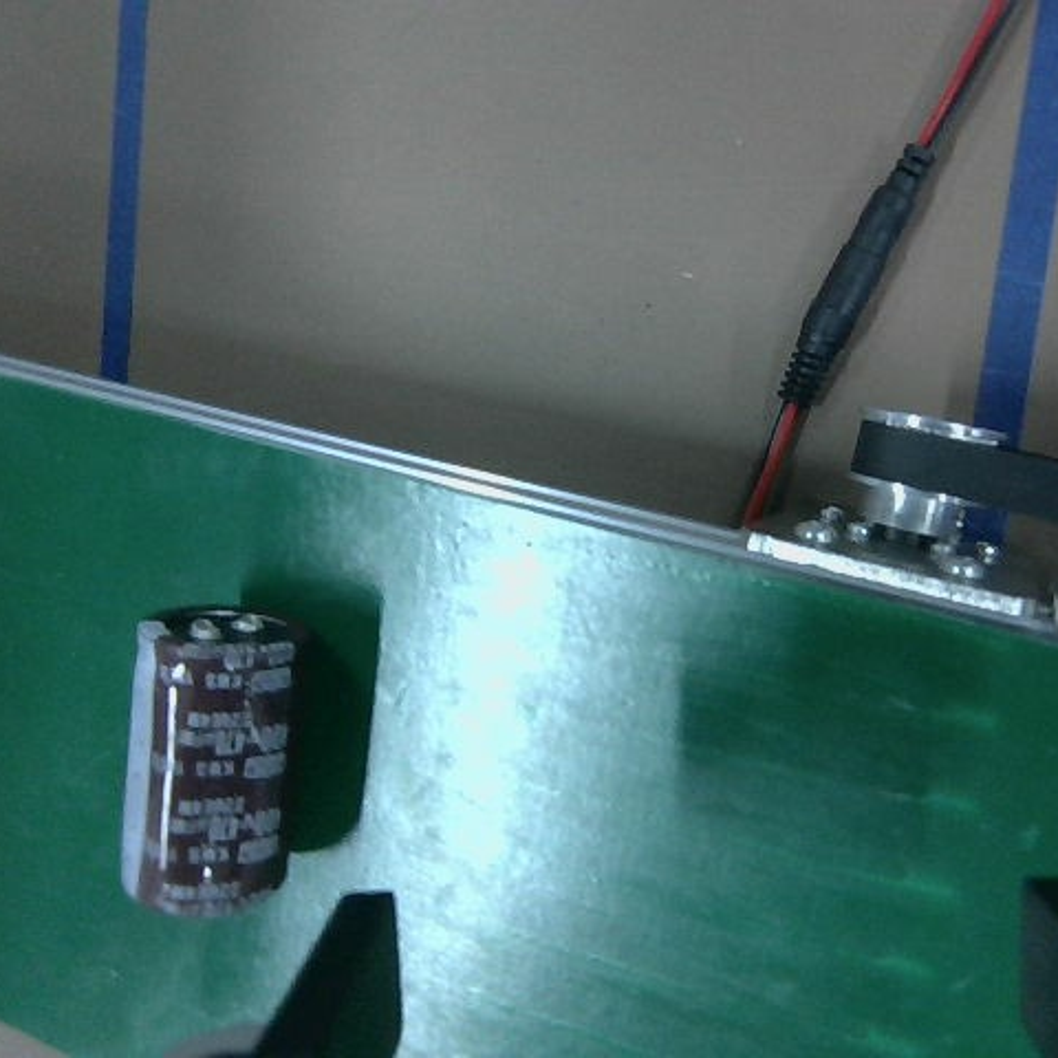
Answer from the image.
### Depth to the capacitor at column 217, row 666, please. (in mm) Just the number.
182

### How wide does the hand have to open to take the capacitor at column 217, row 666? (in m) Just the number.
0.028

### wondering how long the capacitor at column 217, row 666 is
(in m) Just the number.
0.058

